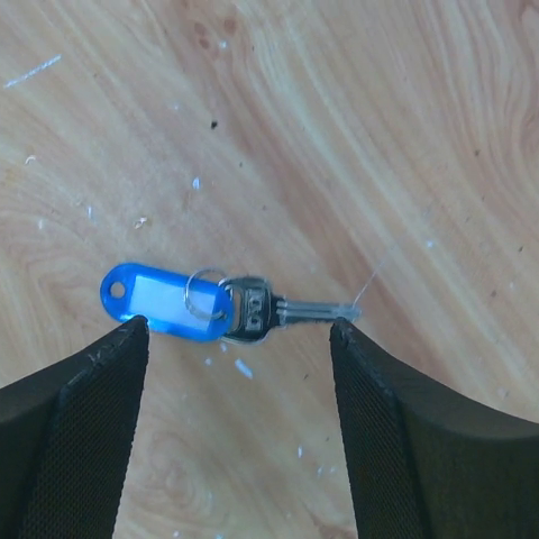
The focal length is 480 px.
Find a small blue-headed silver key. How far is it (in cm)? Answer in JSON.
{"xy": [186, 308], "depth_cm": 17.3}
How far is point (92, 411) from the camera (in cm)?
9.7
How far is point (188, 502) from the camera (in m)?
0.181
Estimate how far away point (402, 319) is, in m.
0.181
